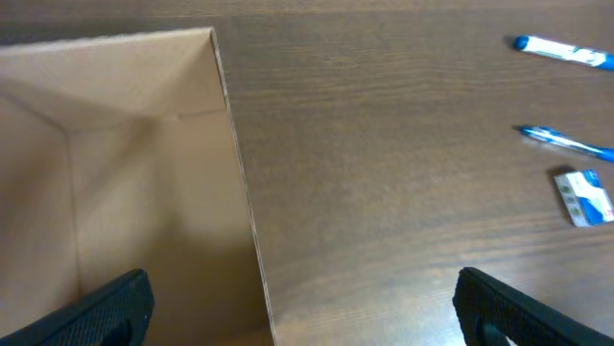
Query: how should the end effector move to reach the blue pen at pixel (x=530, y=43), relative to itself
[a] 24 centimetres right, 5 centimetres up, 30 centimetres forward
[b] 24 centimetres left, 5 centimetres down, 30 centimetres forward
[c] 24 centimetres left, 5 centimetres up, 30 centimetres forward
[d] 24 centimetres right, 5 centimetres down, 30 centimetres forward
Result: a
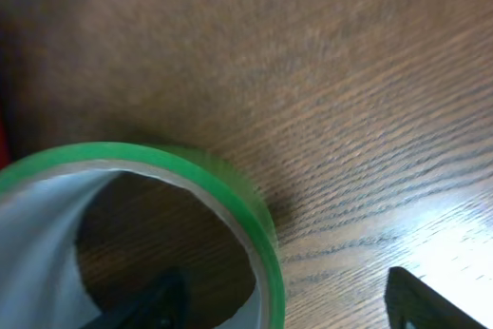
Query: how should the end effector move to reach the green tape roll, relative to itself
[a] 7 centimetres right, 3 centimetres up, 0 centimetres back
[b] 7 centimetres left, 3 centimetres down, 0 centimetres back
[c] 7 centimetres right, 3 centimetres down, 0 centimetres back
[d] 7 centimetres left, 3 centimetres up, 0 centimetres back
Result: d
